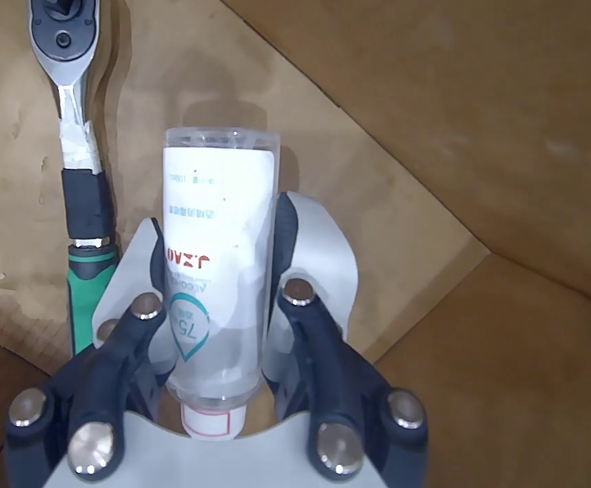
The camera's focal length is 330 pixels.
Say how far the ratchet wrench at pixel (x=67, y=21) is from the surface at (x=71, y=384). Use centimetres. Round it. Return JSON.
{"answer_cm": 14}
Say how far the surface at (x=510, y=471) is from the surface at (x=259, y=294). Use centimetres. Round it. Return JSON.
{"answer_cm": 14}
Say how far the surface at (x=63, y=382) is from the surface at (x=245, y=394). Use centimetres. Round it. Return JSON.
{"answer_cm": 6}
